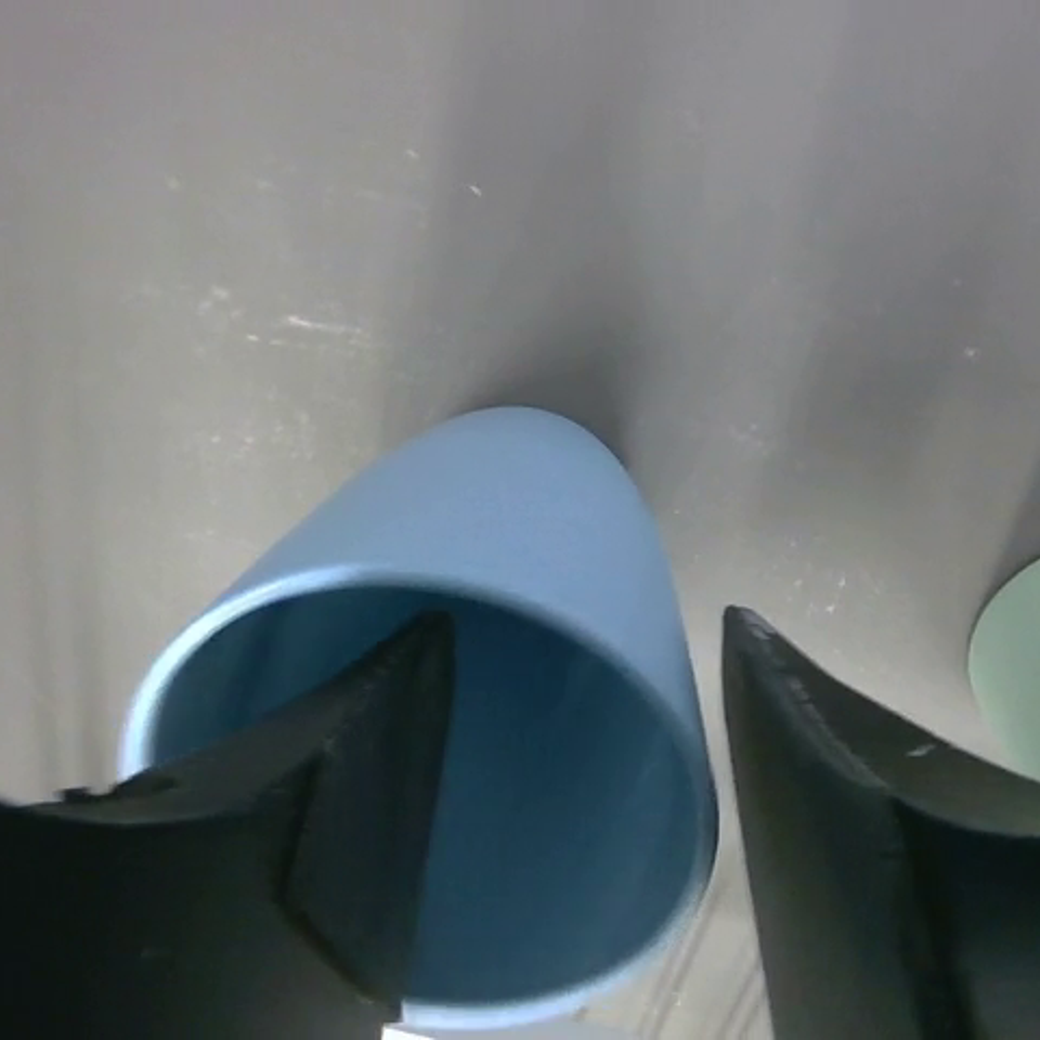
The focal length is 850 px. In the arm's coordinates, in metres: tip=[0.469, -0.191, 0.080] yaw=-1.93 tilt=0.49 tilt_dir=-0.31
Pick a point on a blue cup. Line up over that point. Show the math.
Blue cup: pixel (501, 540)
Spot straight below the gripper: (594, 511)
Gap right in the image: about -0.009 m
Gap up in the image: about 0.032 m, ignoring height (the point only appears below the landing spot because of the viewpoint)
Image right, in the arm's axes = (cos(yaw), sin(yaw)) = (cos(-1.93), sin(-1.93)) = (-0.352, -0.936)
Image up, in the arm's axes = (-sin(yaw), cos(yaw)) = (0.936, -0.352)
Move = gap right * image right + gap up * image up = -0.009 * (-0.352, -0.936) + 0.032 * (0.936, -0.352) = (0.033, -0.003) m
Target = tip + move = (0.469, -0.191) + (0.033, -0.003) = (0.502, -0.194) m
Distance to move = sqrt(0.033^2 + (-0.003)^2) = 0.033 m
Already lined up (within 0.02 m)? 0.033 >= 0.02, so no
